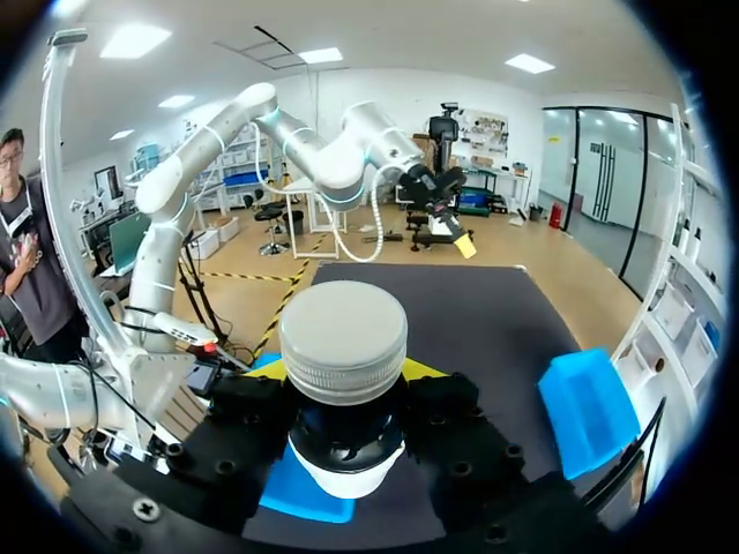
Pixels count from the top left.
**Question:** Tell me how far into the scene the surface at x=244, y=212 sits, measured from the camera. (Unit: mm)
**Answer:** 3909 mm, roughly.

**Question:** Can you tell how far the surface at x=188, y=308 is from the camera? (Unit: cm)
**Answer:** Estimated at 168.5 cm.

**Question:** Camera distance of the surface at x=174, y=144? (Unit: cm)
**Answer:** Somewhere near 375.6 cm.

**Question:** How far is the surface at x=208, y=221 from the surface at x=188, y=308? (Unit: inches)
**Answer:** It's about 96.0 in.

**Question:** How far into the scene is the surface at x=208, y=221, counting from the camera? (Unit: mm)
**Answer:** Maybe 3533 mm.

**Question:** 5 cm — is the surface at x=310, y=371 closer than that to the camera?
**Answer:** no

